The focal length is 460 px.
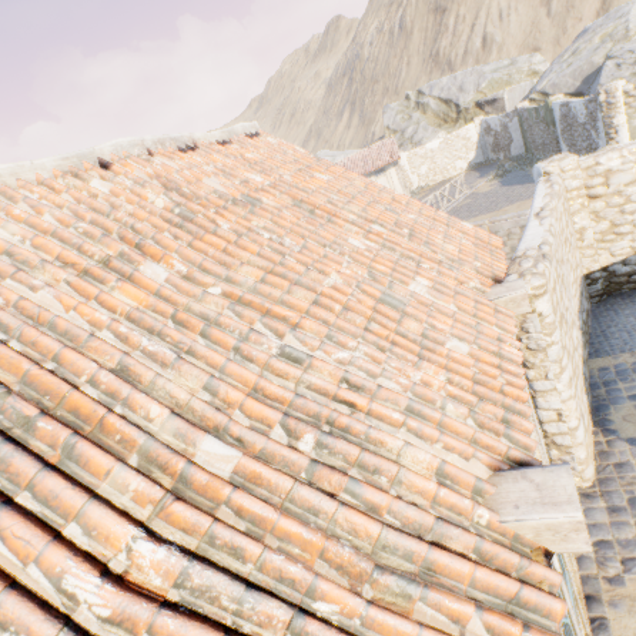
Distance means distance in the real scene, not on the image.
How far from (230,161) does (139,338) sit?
3770mm

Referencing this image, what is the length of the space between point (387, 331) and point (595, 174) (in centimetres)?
835

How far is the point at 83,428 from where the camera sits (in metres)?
1.95

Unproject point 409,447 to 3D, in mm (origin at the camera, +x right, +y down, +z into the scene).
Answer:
(517, 734, 2543)

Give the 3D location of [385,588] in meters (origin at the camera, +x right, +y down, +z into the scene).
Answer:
(0.27, 1.10, 1.79)

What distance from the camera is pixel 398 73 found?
225 ft

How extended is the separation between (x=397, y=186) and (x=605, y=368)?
2811 centimetres

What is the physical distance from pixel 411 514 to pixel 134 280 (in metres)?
2.19

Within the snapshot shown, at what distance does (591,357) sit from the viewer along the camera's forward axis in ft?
28.0

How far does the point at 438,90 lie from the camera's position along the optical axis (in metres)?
40.2

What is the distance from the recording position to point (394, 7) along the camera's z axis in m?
77.1

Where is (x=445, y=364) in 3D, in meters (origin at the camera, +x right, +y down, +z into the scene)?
(0.96, 0.36, 3.43)

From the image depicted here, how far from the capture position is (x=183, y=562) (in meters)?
1.57

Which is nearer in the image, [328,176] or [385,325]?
[385,325]

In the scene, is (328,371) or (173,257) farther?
(173,257)

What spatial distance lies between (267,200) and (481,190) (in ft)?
80.9

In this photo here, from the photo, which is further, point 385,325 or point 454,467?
point 385,325

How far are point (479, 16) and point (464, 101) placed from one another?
1140 inches

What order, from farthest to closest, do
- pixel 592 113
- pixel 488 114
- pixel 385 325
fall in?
pixel 488 114 → pixel 592 113 → pixel 385 325

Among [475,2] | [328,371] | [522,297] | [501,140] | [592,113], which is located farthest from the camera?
[475,2]

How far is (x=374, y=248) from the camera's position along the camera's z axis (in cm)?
486

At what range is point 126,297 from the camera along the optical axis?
9.23ft

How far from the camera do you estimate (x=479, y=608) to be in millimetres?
1823
